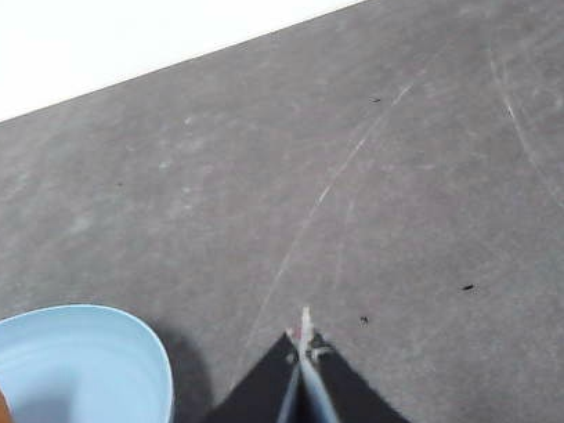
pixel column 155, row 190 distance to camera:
0.50 metres
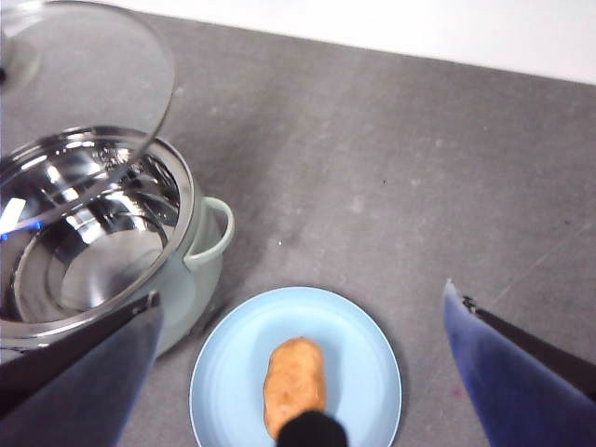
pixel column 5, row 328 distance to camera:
0.34 metres
